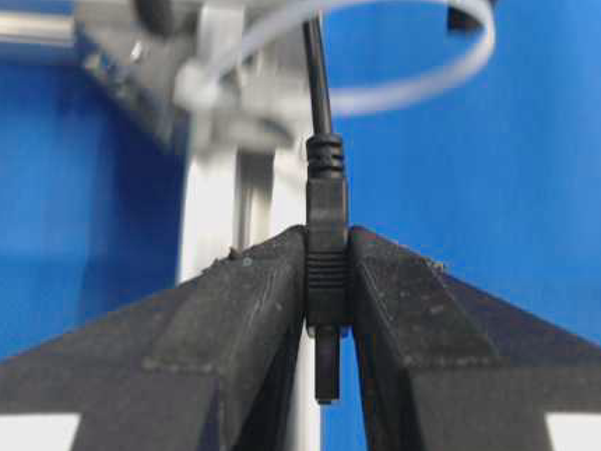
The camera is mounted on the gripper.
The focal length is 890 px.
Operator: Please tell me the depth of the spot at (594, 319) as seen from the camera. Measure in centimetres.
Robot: Estimated at 22.3 cm.
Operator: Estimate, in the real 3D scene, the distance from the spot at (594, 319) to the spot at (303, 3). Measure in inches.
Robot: Approximately 4.3 in.
